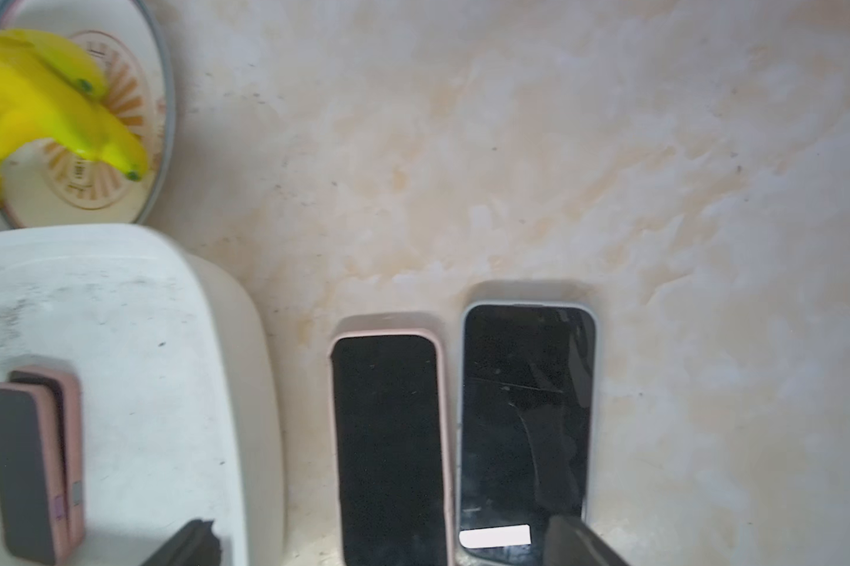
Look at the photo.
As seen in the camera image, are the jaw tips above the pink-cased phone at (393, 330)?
No.
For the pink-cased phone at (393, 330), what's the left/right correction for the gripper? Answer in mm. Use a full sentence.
To line the gripper up with the pink-cased phone at (393, 330), it needs to move 4 mm to the right.
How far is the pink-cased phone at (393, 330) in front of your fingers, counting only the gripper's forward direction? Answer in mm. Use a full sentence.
The forward distance from the fingertips along the tool axis to the pink-cased phone at (393, 330) is 151 mm.
